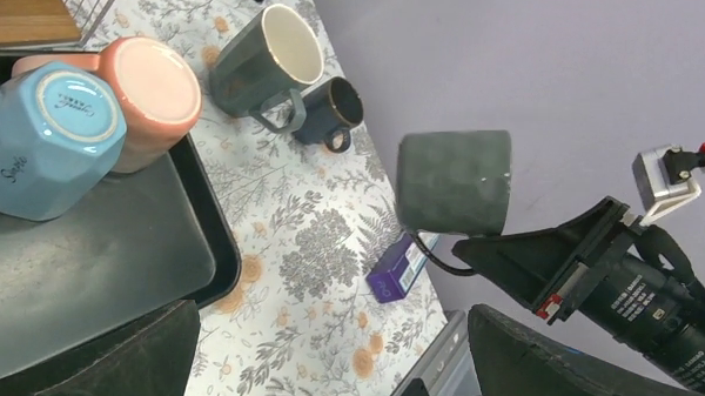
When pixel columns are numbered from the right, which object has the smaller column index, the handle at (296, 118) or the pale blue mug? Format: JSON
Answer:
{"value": "the handle"}
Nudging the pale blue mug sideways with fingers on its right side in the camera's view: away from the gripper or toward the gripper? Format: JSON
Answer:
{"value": "away from the gripper"}
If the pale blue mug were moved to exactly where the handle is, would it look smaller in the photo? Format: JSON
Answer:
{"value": "yes"}
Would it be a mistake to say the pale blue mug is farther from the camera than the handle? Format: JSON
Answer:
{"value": "yes"}
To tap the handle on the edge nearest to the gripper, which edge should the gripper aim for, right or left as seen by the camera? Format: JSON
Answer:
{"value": "right"}
